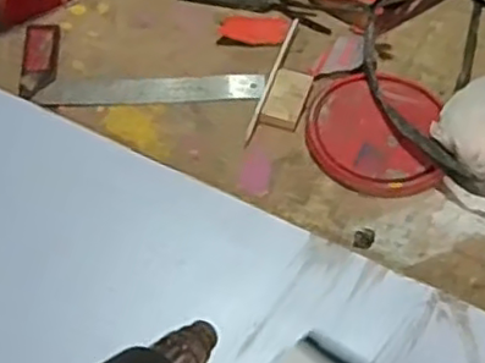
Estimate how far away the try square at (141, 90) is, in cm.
98.9
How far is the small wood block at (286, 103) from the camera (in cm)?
94.8
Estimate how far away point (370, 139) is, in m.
0.909
